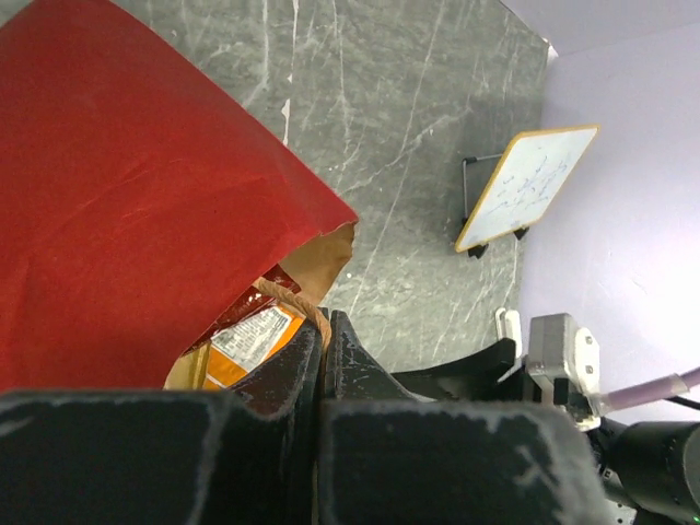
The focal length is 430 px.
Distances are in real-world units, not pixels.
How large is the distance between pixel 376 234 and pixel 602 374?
0.564 metres

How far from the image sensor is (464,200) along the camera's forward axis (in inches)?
29.25

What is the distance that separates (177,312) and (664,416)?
34.85 inches

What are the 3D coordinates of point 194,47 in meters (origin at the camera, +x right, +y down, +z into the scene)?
(-0.155, -0.218, 0.425)

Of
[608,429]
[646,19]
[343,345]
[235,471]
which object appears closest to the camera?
[235,471]

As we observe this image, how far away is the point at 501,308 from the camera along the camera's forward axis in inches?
33.94

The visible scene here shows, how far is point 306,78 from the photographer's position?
51.3 cm

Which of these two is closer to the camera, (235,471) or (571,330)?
(235,471)

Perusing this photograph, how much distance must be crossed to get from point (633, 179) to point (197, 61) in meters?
0.777

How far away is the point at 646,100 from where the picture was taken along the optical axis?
77.9 centimetres

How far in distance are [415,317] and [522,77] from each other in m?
0.517

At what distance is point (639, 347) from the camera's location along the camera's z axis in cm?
78.1

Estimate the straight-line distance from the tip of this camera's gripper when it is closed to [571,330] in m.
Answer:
0.163

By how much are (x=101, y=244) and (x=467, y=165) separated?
2.162 feet

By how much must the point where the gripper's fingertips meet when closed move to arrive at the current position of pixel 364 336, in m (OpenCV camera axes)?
(0.022, 0.085, 0.478)

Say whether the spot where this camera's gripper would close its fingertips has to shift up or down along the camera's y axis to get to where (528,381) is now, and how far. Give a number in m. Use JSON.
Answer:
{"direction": "down", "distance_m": 0.059}

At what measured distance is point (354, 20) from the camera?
548 millimetres

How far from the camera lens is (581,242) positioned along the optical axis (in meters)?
0.864

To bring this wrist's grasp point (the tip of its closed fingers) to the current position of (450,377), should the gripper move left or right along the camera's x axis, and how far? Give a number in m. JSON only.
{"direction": "right", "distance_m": 0.078}

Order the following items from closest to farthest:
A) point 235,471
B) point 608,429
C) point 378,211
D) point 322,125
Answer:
point 235,471 → point 608,429 → point 322,125 → point 378,211

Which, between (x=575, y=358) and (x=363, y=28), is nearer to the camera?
(x=575, y=358)

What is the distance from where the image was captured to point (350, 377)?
0.284 feet

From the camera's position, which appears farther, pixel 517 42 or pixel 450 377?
pixel 517 42

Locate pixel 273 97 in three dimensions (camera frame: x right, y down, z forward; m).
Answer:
(-0.086, -0.192, 0.489)

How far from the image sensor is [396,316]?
667 mm

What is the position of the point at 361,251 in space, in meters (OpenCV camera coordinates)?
(0.017, -0.020, 0.603)

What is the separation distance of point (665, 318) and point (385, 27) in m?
0.683
